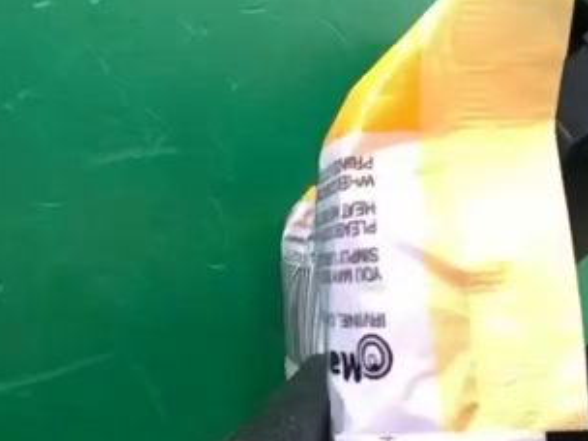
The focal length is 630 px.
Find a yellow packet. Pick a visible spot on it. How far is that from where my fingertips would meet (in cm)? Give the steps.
Where the fingertips would meet: pixel (425, 384), depth ≈ 11.0 cm
Yellow packet: pixel (445, 267), depth ≈ 7.8 cm
Forward = object depth − fingertip depth = 7.8 − 11.0 = -3.2 cm
Right of the fingertips ≈ 0.0 cm
Down from the fingertips ≈ -2.0 cm
Distance = √(forward² + right² + down²) = √((-3.2)² + 0.0² + (-2.0)²) = 3.8 cm
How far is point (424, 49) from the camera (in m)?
0.084
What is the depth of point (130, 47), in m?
0.152
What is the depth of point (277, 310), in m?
0.166
